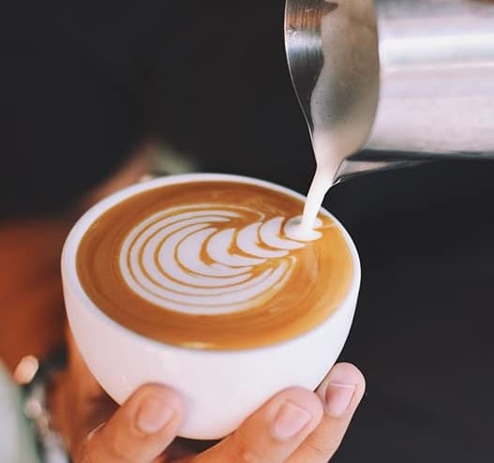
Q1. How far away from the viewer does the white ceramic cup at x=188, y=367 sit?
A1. Looking through the camera, the white ceramic cup at x=188, y=367 is about 32.0 cm away.

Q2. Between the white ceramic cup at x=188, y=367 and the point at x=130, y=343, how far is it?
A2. The straight-line distance between the point at x=130, y=343 and the white ceramic cup at x=188, y=367 is 2.0 cm.

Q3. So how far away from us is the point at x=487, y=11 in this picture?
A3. By my estimate, the point at x=487, y=11 is 30.6 cm from the camera.

